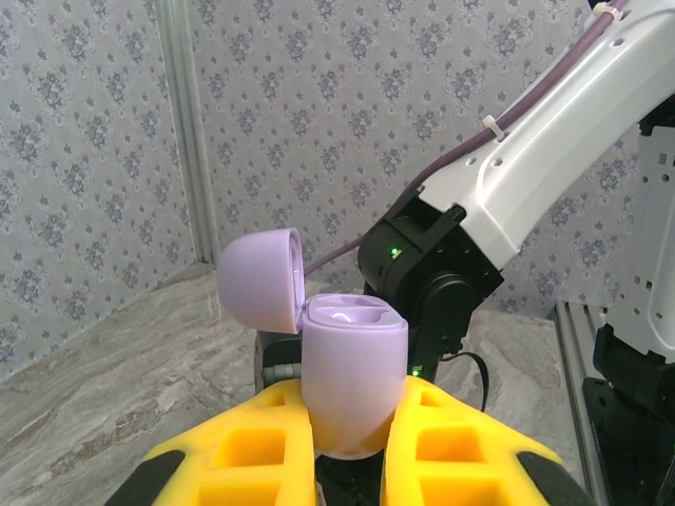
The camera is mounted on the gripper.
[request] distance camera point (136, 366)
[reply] 573 mm
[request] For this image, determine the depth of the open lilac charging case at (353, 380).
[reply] 72 mm
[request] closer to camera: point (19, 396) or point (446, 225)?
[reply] Point (446, 225)
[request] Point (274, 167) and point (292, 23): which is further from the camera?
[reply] Point (274, 167)
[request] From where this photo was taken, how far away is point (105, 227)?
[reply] 700 mm
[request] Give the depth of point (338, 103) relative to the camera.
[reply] 720 mm
